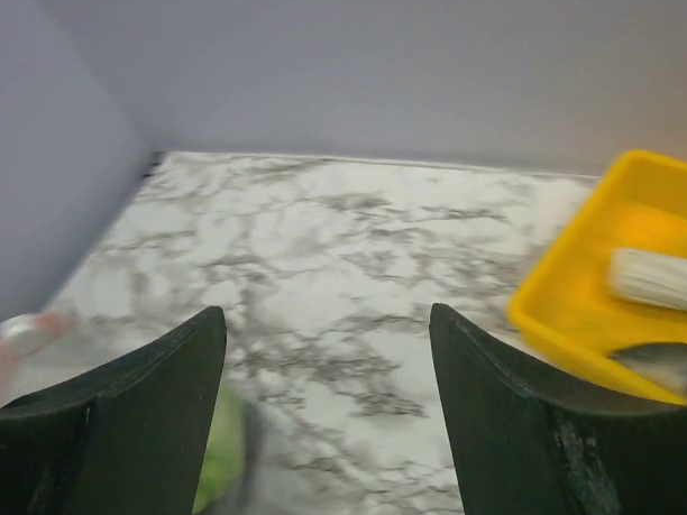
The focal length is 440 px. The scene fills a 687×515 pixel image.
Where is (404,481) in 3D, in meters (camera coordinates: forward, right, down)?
(0.381, 0.053, 0.196)

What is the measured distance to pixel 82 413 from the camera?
0.069 m

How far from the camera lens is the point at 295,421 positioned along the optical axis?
438 mm

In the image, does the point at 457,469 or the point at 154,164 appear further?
the point at 154,164

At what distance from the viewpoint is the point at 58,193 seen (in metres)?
0.674

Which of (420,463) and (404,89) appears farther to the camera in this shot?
(404,89)

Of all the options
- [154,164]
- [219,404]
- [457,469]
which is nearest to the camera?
[457,469]

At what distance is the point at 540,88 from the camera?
1.564 ft

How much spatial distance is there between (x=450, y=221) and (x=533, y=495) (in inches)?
19.11

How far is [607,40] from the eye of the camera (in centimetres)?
41.7

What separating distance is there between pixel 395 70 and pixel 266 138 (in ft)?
0.843

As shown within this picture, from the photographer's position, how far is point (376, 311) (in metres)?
0.490

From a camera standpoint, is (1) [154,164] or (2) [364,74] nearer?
(2) [364,74]

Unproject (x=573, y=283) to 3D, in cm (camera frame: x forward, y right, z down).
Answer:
(44.5, 23.3, 2.6)

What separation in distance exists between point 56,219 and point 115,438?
0.726 m

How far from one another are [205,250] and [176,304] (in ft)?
0.286

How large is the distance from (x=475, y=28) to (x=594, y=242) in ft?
0.831

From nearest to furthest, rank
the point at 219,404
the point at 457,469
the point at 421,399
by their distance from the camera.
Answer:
the point at 457,469 < the point at 219,404 < the point at 421,399

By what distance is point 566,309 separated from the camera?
432mm

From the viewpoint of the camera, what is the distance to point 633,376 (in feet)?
1.088

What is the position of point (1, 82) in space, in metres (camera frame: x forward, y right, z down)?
(0.588, -0.460, -0.236)

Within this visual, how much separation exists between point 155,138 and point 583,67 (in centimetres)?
68.4

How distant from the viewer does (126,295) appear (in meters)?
0.601
